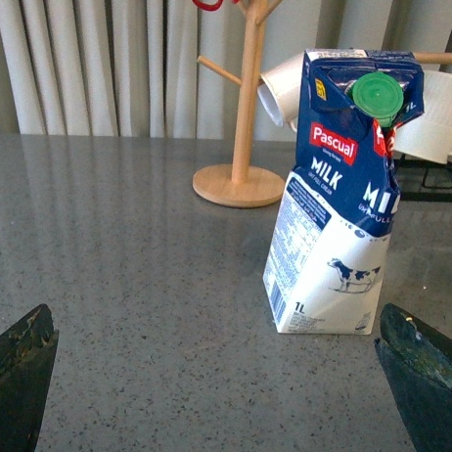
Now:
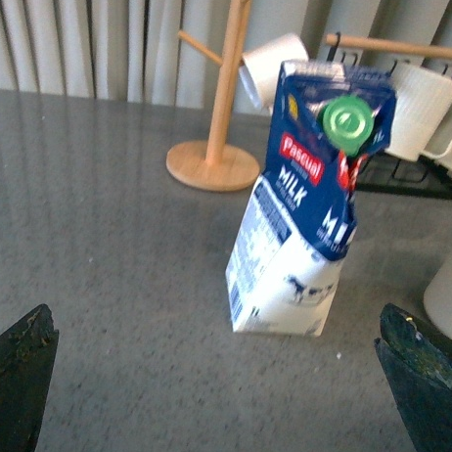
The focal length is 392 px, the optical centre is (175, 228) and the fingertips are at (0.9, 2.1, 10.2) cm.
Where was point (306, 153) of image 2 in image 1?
[337, 138]
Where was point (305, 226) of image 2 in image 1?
[344, 206]
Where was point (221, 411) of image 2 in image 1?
[274, 410]
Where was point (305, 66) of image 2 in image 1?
[328, 52]
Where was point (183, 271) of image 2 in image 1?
[219, 279]
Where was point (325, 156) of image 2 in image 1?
[358, 131]
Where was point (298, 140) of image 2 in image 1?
[328, 127]
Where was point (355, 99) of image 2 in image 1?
[382, 74]
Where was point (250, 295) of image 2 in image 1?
[293, 290]
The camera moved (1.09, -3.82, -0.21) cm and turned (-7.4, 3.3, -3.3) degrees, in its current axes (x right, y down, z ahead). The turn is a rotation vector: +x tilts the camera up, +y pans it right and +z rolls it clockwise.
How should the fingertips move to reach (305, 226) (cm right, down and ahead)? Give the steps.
In image 1: (344, 206)
Lens distortion: small
Without the rotation = (344, 206) rotated by (7.4, -3.3, 3.3) degrees = (322, 165)
Parallax in y = 165 - 226 = -61 px
Pixels from centre = 165 - 228 = -63 px
Depth = (focal length · move down - pixels from centre · move ahead) / parallax = (392 · (-3.82) - (-63) · (-0.21)) / (-61) = (-1497.44 - 13.23) / (-61) = -1510.67 / (-61) = 24.8 cm
Right of the camera = (x - centre x) · depth / focal length = (305 - 175) · 24.8 / 392 = 8.2 cm
Down from the camera = (y - centre y) · depth / focal length = (226 - 228) · 24.8 / 392 = -0.1 cm
Offset = (right, down, depth) - fingertips = (8.2, -0.1, 24.8) - (0.9, 2.1, 10.2) = (7.3, -2.2, 14.6) cm
If I closed now, would that point be between the fingertips? no
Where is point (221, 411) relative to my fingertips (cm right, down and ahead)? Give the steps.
In image 1: (274, 410)
Lens distortion: small
Without the rotation = (274, 410) rotated by (7.4, -3.3, 3.3) degrees = (237, 354)
Parallax in y = 354 - 411 = -57 px
Pixels from centre = 354 - 228 = 126 px
Depth = (focal length · move down - pixels from centre · move ahead) / parallax = (392 · (-3.82) - 126 · (-0.21)) / (-57) = (-1497.44 - (-26.46)) / (-57) = -1470.98 / (-57) = 25.8 cm
Right of the camera = (x - centre x) · depth / focal length = (221 - 175) · 25.8 / 392 = 3.0 cm
Down from the camera = (y - centre y) · depth / focal length = (411 - 228) · 25.8 / 392 = 12.0 cm
Offset = (right, down, depth) - fingertips = (3.0, 12.0, 25.8) - (0.9, 2.1, 10.2) = (2.1, 9.9, 15.6) cm
If I closed now, would that point be between the fingertips? no
